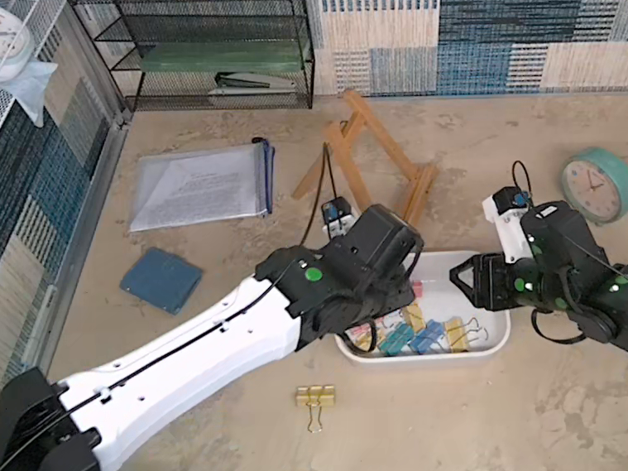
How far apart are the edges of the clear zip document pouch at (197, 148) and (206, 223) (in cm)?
16.8
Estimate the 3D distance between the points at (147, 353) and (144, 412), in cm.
5.0
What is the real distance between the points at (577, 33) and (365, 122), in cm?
48.6
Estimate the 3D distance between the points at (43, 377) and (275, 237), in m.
0.596
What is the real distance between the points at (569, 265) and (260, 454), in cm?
49.0
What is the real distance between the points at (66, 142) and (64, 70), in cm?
12.6
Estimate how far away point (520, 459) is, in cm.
82.1
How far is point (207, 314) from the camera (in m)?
0.513
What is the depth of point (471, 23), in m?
1.138
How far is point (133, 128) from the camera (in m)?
1.206
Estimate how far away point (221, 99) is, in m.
1.107
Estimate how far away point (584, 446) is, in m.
0.831
